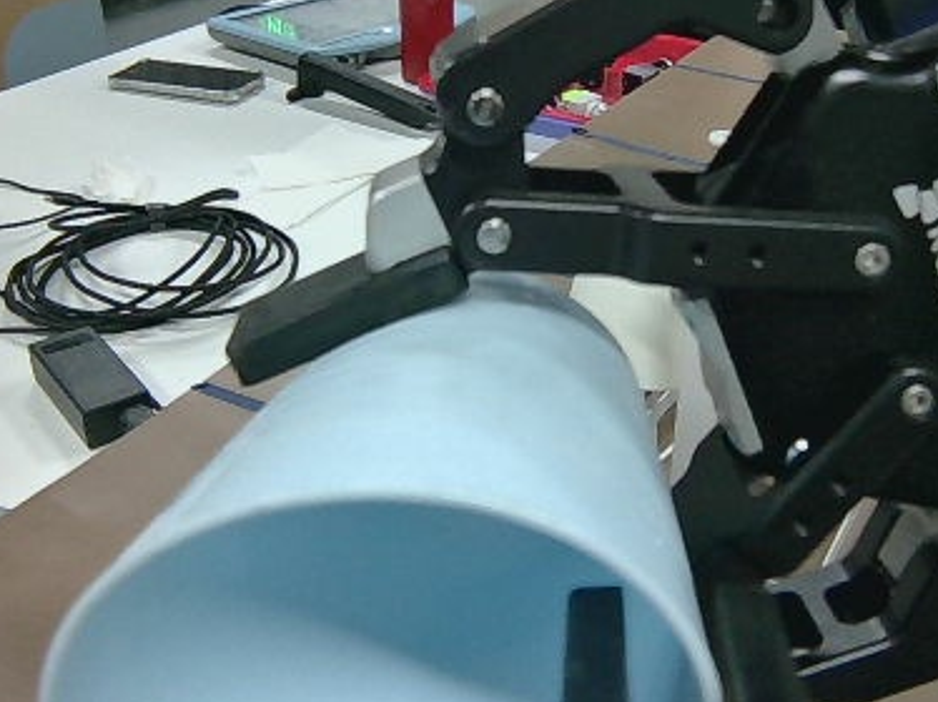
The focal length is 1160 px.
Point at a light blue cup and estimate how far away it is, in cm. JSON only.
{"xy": [349, 592], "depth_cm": 19.2}
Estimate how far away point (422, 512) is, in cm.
19.3
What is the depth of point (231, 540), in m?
0.178
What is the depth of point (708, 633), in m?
0.170
